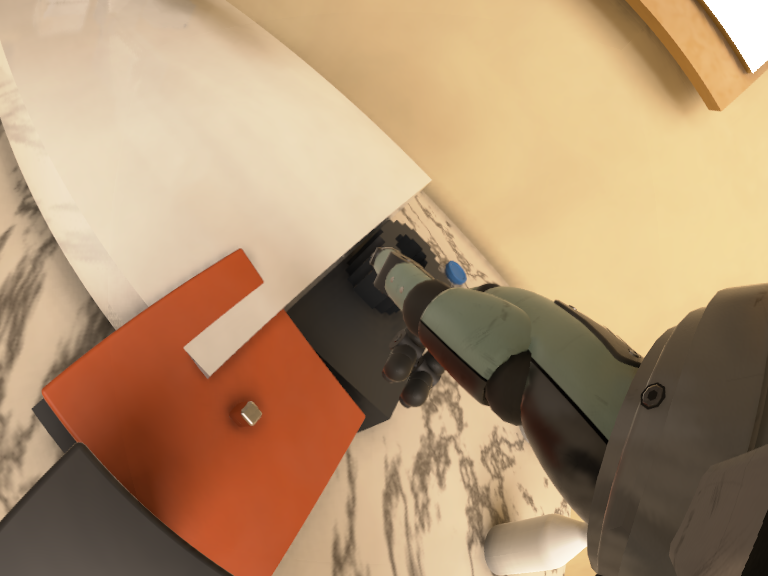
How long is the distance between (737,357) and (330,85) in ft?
1.836

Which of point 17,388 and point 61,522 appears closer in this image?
point 61,522

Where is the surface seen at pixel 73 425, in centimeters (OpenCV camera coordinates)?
(-12.4, 5.5, 9.4)

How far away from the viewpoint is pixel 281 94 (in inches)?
13.99

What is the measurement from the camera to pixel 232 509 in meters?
0.135

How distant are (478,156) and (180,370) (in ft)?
2.136

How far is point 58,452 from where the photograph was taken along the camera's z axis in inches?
5.39

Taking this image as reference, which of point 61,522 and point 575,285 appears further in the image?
point 575,285

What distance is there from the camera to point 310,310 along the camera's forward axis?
28.4cm

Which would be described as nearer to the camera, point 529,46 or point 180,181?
point 180,181

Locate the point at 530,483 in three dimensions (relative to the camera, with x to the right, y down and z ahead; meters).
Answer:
(0.211, 0.281, 0.422)

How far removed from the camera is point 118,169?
0.552 feet

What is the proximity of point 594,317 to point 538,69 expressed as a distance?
1.786 ft

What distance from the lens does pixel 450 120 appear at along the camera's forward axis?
2.075 feet

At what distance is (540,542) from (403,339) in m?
0.297

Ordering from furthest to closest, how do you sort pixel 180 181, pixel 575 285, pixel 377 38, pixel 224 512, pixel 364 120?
pixel 575 285
pixel 377 38
pixel 364 120
pixel 180 181
pixel 224 512

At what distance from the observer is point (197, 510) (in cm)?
12.2

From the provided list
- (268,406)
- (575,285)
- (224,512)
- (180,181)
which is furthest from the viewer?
(575,285)

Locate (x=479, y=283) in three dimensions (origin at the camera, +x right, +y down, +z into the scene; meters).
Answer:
(0.182, -0.009, 0.653)

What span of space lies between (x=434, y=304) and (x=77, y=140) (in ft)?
0.796

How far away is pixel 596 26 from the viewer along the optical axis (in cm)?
43.3

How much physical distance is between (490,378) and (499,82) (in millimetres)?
661

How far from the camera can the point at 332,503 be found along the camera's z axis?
0.813 feet
